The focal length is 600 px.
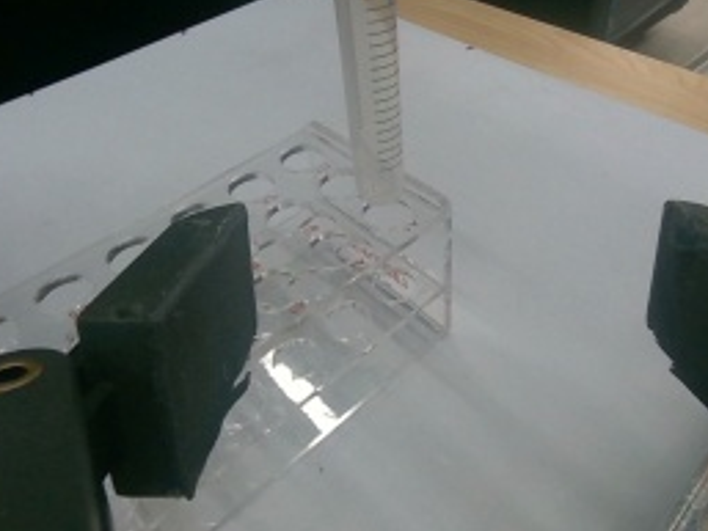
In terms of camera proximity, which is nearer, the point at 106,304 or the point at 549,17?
the point at 106,304

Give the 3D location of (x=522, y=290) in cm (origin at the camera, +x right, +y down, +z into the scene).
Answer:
(7.7, 1.1, 26.7)

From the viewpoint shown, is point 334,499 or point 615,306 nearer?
point 334,499

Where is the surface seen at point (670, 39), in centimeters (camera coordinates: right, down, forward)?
(99.4, -70.9, 176.6)

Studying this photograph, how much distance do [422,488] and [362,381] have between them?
4.9cm

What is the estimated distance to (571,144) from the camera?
33.7 centimetres

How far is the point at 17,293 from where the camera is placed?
203 mm

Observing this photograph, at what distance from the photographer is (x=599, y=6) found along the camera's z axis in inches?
53.09

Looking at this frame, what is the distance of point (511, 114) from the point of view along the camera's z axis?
364 millimetres

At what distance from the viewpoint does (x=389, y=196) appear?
0.646ft

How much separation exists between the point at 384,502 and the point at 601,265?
0.482 ft

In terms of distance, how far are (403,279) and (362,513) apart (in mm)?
82

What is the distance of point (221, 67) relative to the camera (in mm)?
445

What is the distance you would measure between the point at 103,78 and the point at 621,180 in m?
0.367

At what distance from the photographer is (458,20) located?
50.3cm

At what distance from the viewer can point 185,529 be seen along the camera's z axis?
0.212 m

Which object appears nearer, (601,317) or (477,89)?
(601,317)

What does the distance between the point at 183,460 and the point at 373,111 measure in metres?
0.119

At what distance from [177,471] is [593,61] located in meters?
0.452

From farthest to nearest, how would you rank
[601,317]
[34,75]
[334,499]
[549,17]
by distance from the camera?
1. [549,17]
2. [34,75]
3. [601,317]
4. [334,499]

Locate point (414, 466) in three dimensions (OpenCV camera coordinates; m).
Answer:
(0.022, 0.073, 0.217)

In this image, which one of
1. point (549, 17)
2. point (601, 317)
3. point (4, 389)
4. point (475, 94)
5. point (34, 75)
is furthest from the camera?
point (549, 17)

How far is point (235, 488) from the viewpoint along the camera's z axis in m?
0.220
